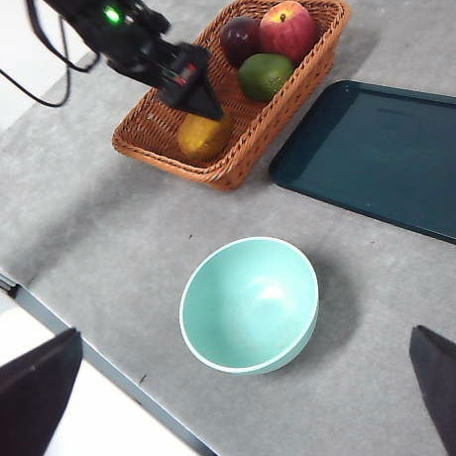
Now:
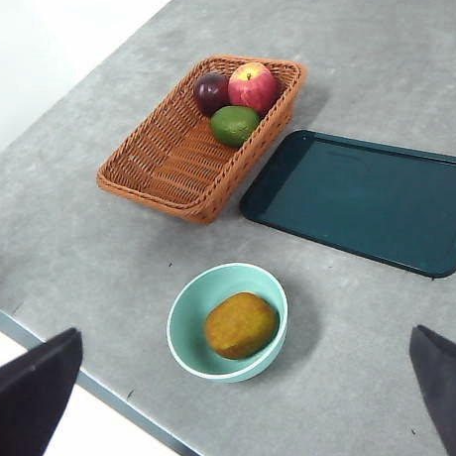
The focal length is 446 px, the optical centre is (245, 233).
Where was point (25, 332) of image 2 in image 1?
[39, 304]
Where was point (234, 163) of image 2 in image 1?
[262, 119]
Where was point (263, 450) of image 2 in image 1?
[286, 454]
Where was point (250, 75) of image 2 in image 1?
[284, 16]
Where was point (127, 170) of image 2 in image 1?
[146, 130]
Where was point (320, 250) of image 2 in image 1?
[362, 222]
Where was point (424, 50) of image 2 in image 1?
out of view
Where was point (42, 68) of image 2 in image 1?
hidden
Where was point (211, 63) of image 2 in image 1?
[242, 6]
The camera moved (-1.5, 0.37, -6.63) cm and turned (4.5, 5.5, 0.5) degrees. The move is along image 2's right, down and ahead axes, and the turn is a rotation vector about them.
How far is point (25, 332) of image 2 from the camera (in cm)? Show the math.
Match in image 1: (39, 304)
Lens distortion: small
Without the rotation = (39, 304) rotated by (-4.5, -5.5, -0.5) degrees = (-19, 347)
Parallax in x = -19 - 25 = -44 px
Pixels from centre = -19 - 245 = -264 px
Depth = (focal length · move right - pixels from centre · move ahead) / parallax = (446 · (-1.5) - (-264) · (-6.63)) / (-44) = (-669 - 1750.32) / (-44) = -2419.32 / (-44) = 55.0 cm
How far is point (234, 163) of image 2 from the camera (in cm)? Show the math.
Match in image 1: (262, 119)
Lens distortion: small
Without the rotation = (262, 119) rotated by (-4.5, -5.5, -0.5) degrees = (218, 156)
Parallax in x = 218 - 234 = -16 px
Pixels from centre = 218 - 245 = -27 px
Depth = (focal length · move right - pixels from centre · move ahead) / parallax = (446 · (-1.5) - (-27) · (-6.63)) / (-16) = (-669 - 179.01) / (-16) = -848.01 / (-16) = 53.0 cm
